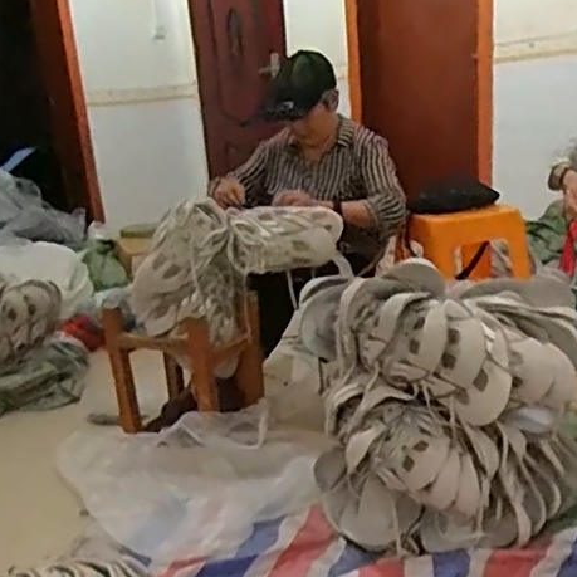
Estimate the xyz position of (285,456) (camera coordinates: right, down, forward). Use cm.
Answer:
(-0.5, 36.1, 149.7)

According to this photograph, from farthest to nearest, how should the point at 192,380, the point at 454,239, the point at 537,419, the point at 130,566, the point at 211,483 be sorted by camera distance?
the point at 454,239 → the point at 192,380 → the point at 211,483 → the point at 537,419 → the point at 130,566

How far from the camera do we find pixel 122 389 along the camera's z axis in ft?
5.73

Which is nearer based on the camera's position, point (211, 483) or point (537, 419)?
point (537, 419)

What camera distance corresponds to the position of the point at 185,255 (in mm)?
1572

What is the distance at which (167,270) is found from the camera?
1.58 m

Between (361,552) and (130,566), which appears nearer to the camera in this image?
(130,566)

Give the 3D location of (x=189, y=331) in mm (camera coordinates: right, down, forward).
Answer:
(-232, 101, 1655)

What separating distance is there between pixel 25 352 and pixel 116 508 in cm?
91.4

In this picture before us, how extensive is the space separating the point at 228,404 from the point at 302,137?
0.76 m

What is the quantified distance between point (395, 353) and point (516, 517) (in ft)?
1.19

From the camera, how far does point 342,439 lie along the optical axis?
50.87 inches

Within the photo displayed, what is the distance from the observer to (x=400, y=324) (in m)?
1.19

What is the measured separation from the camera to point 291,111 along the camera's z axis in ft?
6.38

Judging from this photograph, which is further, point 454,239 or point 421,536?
point 454,239

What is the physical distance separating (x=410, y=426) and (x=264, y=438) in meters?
0.43

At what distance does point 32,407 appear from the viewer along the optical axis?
1.99 m

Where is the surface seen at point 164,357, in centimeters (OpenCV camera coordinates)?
(-30.3, 16.9, 171.5)

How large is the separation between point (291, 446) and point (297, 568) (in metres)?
0.33

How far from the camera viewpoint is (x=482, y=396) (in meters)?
1.14

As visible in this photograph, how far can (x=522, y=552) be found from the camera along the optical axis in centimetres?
119.9

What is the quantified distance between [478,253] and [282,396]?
0.74 m

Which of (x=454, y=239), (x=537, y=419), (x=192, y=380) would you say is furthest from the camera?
(x=454, y=239)
